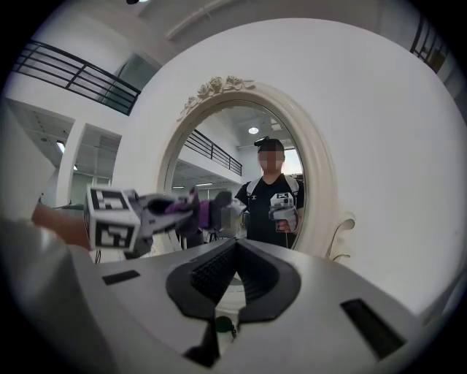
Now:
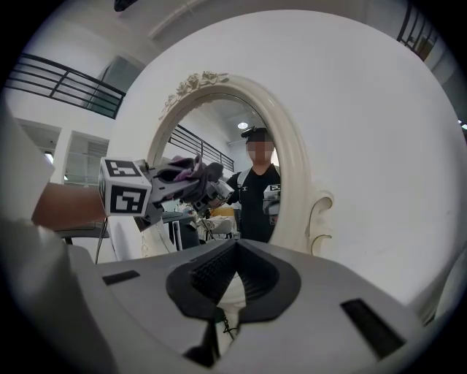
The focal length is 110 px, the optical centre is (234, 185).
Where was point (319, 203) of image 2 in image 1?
[343, 224]
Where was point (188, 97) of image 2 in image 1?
[210, 101]
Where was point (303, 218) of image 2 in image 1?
[326, 237]
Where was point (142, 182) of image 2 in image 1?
moved
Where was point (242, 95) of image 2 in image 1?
[269, 104]
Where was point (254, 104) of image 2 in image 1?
[282, 116]
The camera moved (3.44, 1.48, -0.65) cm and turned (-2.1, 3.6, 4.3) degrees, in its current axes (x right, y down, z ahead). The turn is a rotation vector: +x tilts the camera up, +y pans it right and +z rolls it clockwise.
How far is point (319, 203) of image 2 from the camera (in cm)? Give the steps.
In image 1: (343, 224)
Lens distortion: too large to triangulate
Depth by eye ~ 14.6 cm
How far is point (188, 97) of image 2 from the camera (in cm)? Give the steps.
In image 1: (210, 101)
Lens distortion: too large to triangulate
Depth by eye ~ 30.5 cm
